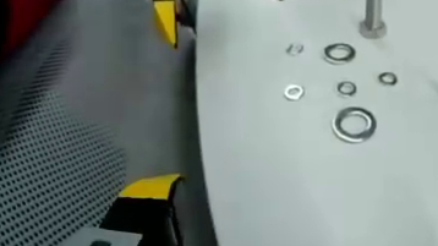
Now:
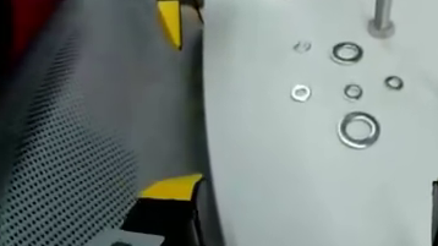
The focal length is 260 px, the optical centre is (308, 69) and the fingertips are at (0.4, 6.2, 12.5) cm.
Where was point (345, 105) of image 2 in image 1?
[339, 101]
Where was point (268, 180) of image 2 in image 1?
[261, 178]
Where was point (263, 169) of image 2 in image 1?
[256, 167]
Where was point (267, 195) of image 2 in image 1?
[260, 193]
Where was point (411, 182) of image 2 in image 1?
[409, 176]
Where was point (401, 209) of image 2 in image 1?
[401, 203]
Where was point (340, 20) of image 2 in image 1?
[332, 23]
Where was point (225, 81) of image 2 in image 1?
[218, 84]
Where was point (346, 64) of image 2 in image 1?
[339, 63]
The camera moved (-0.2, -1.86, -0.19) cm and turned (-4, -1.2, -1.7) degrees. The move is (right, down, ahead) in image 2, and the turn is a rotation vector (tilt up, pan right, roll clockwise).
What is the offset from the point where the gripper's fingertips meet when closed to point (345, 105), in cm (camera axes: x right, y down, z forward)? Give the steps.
Match in image 1: (339, 101)
Lens distortion: small
Without the rotation = (339, 101) rotated by (4, 1.2, 1.7) degrees = (344, 84)
Parallax in y = 84 - 105 = -21 px
Pixels from centre = 84 - 69 = 15 px
Depth = (focal length * move down - pixels from centre * move ahead) / parallax = (260 * (-1.86) - 15 * (-0.19)) / (-21) = (-483.6 - (-2.85)) / (-21) = -480.75 / (-21) = 22.9 cm
Right of the camera = (x - centre x) * depth / focal length = (345 - 308) * 22.9 / 260 = 3.3 cm
Down from the camera = (y - centre y) * depth / focal length = (105 - 69) * 22.9 / 260 = 3.2 cm
Offset = (right, down, depth) - fingertips = (3.3, 3.2, 22.9) - (0.4, 6.2, 12.5) = (2.9, -3.0, 10.4) cm
Between the fingers? no
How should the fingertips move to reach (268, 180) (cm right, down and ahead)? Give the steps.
Match in image 1: (261, 178)
Lens distortion: large, but it mostly cancels out here
Without the rotation = (261, 178) rotated by (4, 1.2, 1.7) degrees = (265, 156)
Parallax in y = 156 - 180 = -24 px
Pixels from centre = 156 - 69 = 87 px
Depth = (focal length * move down - pixels from centre * move ahead) / parallax = (260 * (-1.86) - 87 * (-0.19)) / (-24) = (-483.6 - (-16.53)) / (-24) = -467.07 / (-24) = 19.5 cm
Right of the camera: about -3.2 cm
Down from the camera: about 8.9 cm
Offset = (right, down, depth) - fingertips = (-3.2, 8.9, 19.5) - (0.4, 6.2, 12.5) = (-3.6, 2.7, 7.0) cm
Between the fingers? no
